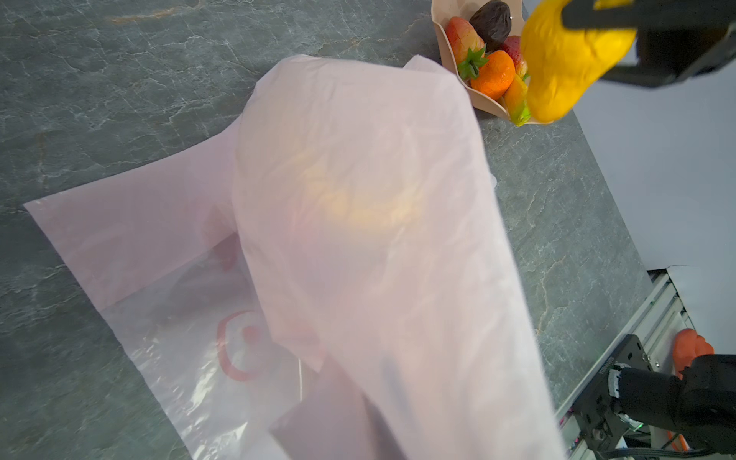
distance camera the spot at [616, 35]
In millimeters, please.
157 mm
Measure the straight-line distance from the strawberry @ [462, 37] to the dark ball @ [492, 22]. In millimeters, please.
65 mm
Give me the depth of the strawberry @ [462, 37]. In millimeters, please.
350 mm
What's the distance to the spot at [145, 278] from the camera position, in millimeters?
193 mm
Could you estimate how far the orange @ [493, 74] is from the camera, in millimeters?
363 mm
The spot at [145, 278] and the orange @ [493, 74]: distance, in millimeters?
447 mm
